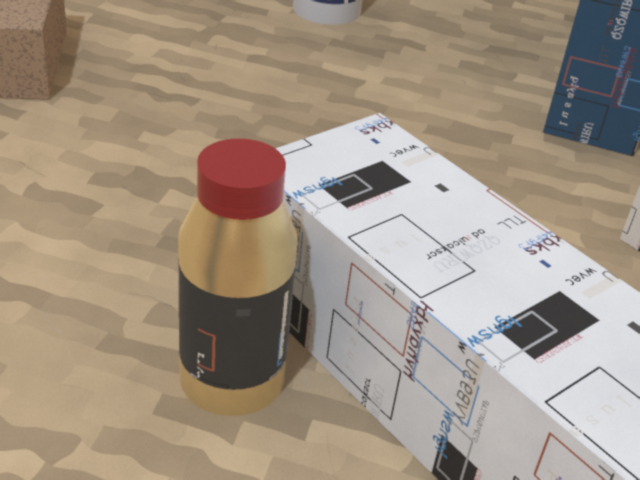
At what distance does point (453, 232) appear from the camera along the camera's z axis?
13.80 inches

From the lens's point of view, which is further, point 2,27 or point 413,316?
point 2,27

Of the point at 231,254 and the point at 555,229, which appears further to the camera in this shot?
the point at 555,229

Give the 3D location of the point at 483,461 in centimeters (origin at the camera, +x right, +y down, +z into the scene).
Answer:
(5.6, 7.6, 31.8)

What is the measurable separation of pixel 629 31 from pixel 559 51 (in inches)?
5.63

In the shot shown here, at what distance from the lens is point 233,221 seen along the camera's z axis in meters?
0.310

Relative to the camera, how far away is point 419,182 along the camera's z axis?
14.75 inches

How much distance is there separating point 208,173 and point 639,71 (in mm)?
303

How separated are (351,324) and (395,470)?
0.057 m

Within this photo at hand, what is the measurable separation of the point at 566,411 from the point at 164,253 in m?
0.215

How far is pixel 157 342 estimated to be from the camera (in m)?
0.387

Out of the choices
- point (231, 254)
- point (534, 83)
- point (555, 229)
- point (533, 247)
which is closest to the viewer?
point (231, 254)

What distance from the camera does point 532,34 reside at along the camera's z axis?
0.658 m

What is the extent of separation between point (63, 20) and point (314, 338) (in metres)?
0.313

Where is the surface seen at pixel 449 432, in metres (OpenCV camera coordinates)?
(0.046, 0.068, 0.328)

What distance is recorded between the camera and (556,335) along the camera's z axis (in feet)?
1.019

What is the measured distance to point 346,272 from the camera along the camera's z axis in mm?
346

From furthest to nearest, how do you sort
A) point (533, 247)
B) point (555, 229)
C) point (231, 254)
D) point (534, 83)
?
point (534, 83), point (555, 229), point (533, 247), point (231, 254)

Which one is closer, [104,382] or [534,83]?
[104,382]

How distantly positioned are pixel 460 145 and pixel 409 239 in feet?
0.659

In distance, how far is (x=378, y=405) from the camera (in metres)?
0.360

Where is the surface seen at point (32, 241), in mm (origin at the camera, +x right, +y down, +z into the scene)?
(-134, 1, 431)

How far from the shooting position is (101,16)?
61.9 cm
